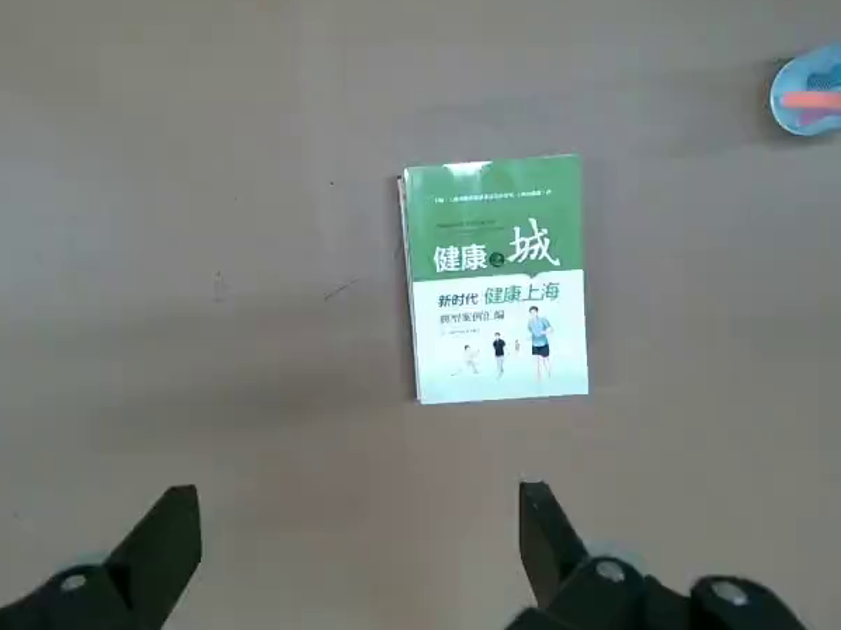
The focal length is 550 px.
In tool coordinates, the vertical delta from the gripper's pointing axis to the book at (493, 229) is 8 cm up.
Relative to the gripper, the book is on the right.
